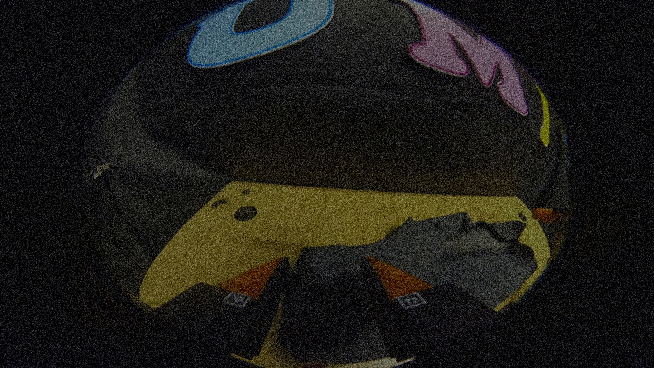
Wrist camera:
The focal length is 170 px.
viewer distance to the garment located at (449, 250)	189 mm
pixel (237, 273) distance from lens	186 mm
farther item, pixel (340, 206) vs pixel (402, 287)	Pixel (340, 206)
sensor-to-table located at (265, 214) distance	314 mm
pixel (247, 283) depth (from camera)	86 mm
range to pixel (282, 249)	239 mm
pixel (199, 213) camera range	303 mm
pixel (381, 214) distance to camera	316 mm
